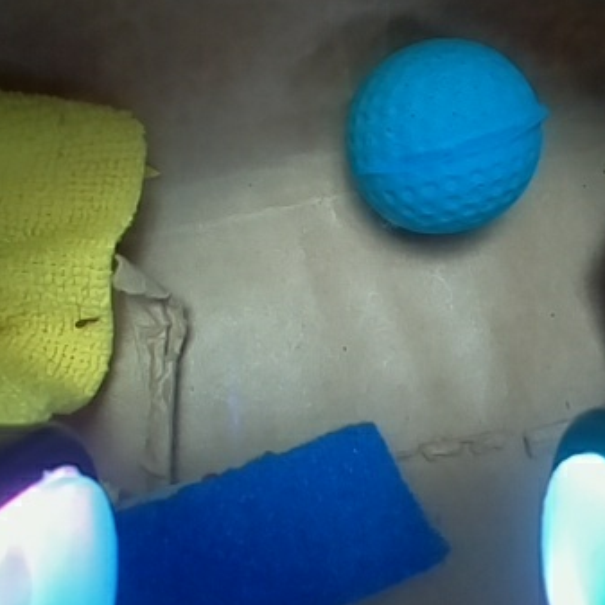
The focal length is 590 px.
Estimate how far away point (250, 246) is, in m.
0.136
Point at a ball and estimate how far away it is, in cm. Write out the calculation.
Position in the image: (442, 131)
Edge pixels: (347, 136), (541, 136)
Apparent span = 541 - 347 = 194 px
Real span ≈ 3.8 cm
Depth = focal length * real span / apparent span = 590 * 3.8 / 194 = 11.6 cm
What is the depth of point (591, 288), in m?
0.142
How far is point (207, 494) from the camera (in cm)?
10.1
